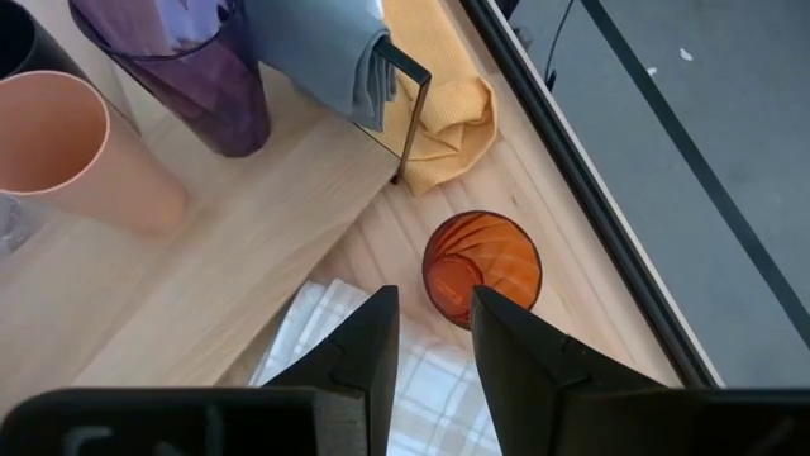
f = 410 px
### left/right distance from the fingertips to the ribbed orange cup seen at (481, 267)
right: 6.7 cm

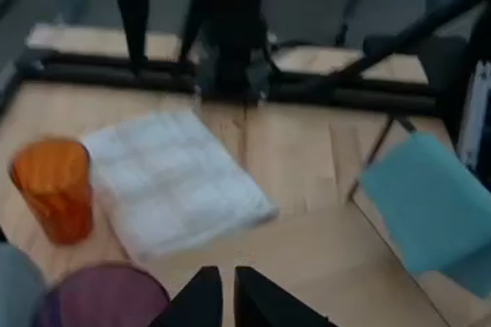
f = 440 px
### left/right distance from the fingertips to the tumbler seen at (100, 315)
left: 7.0 cm

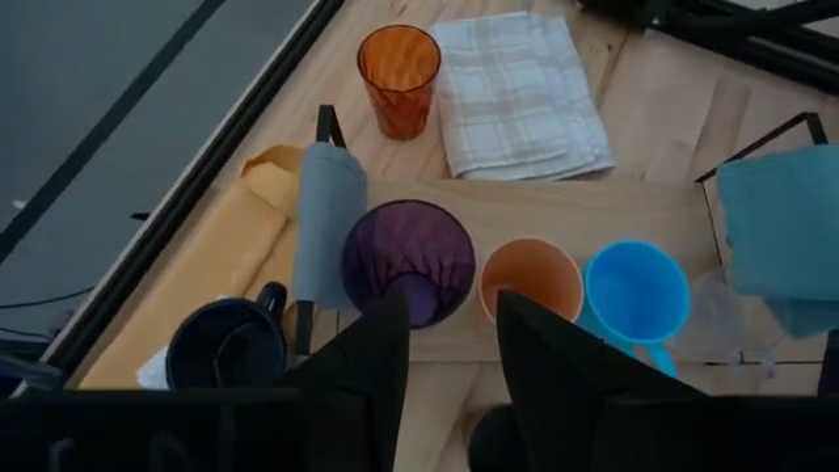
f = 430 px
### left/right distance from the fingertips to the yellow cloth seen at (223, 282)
left: 23.4 cm

